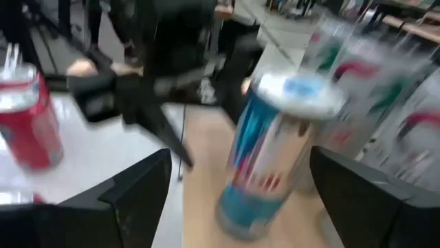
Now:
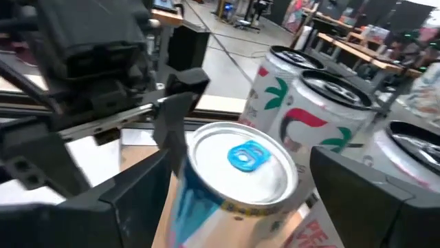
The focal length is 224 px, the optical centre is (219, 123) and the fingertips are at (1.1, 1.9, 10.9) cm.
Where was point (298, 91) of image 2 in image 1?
[348, 50]
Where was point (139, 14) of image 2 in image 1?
out of view
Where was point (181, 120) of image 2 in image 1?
[240, 80]
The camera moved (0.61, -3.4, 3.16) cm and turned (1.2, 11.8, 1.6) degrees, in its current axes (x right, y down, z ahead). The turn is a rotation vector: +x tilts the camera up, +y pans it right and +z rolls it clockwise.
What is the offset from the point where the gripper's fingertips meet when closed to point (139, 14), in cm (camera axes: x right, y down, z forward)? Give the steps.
Match in image 1: out of view, so can't triangulate
Depth by eye ≈ 14.0 cm
Right of the camera = (x - centre x) * depth / focal length = (139 - 219) * 14.0 / 224 = -5.0 cm
Down from the camera = (y - centre y) * depth / focal length = (14 - 123) * 14.0 / 224 = -6.8 cm
Offset = (right, down, depth) - fingertips = (-5.0, -6.8, 14.0) - (1.1, 1.9, 10.9) = (-6.1, -8.7, 3.1) cm
Would closing now pinch that exact spot? no
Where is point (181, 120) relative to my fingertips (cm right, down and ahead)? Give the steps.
Match in image 1: (240, 80)
Lens distortion: small
With the camera's turn undone = (240, 80) rotated by (-1.2, -11.8, -1.6) degrees = (193, 85)
Disparity in y = 85 - 120 = -35 px
Pixels from centre = 85 - 123 = -38 px
Depth = (focal length * move down - pixels from centre * move ahead) / disparity = (224 * (-3.4) - (-38) * 3.16) / (-35) = (-761.6 - (-120.08)) / (-35) = -641.52 / (-35) = 18.3 cm
Right of the camera = (x - centre x) * depth / focal length = (181 - 219) * 18.3 / 224 = -3.1 cm
Down from the camera = (y - centre y) * depth / focal length = (120 - 123) * 18.3 / 224 = -0.2 cm
Offset = (right, down, depth) - fingertips = (-3.1, -0.2, 18.3) - (1.1, 1.9, 10.9) = (-4.2, -2.1, 7.4) cm
Would closing now pinch that exact spot? no
